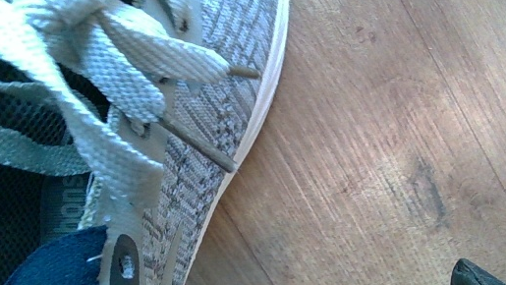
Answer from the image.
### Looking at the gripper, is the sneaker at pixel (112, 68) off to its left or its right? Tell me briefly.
To reach the sneaker at pixel (112, 68), the hand has to go left.

